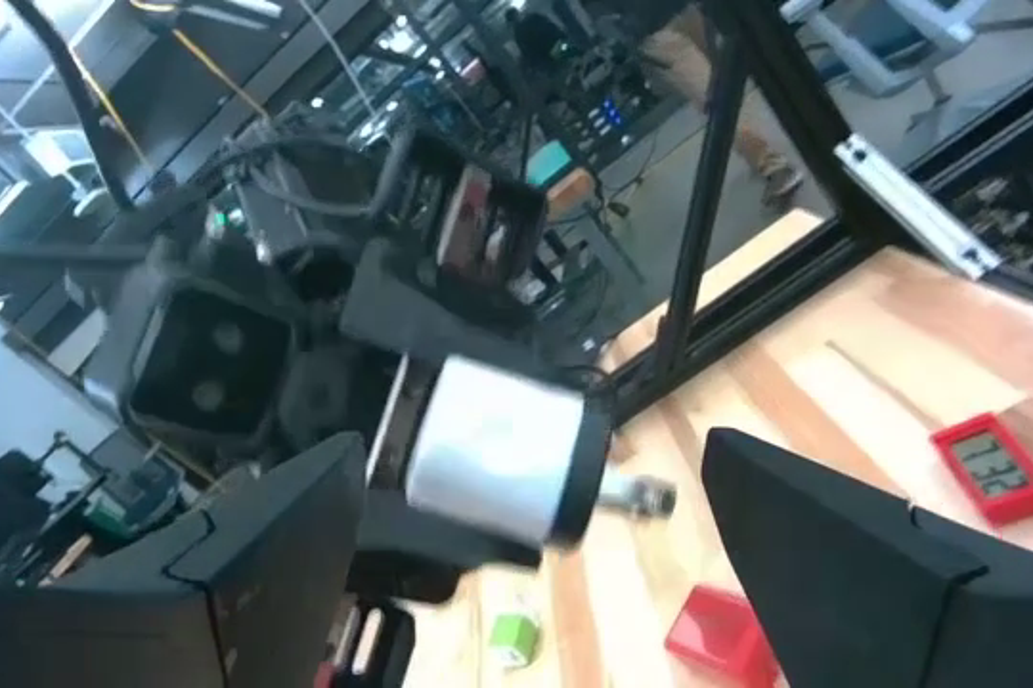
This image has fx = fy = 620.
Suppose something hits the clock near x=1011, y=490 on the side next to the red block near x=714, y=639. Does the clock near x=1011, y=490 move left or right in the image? Right
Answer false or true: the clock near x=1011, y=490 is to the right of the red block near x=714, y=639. True
